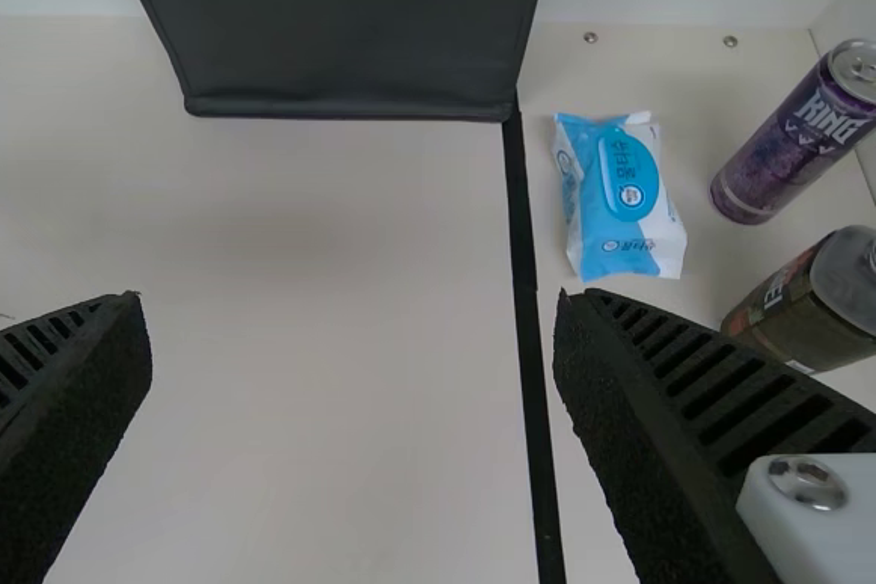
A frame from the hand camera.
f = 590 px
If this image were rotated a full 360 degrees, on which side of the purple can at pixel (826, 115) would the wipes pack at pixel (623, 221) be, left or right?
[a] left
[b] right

[a] left

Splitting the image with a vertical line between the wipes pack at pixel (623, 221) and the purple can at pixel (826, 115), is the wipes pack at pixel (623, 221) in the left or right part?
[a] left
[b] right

[a] left

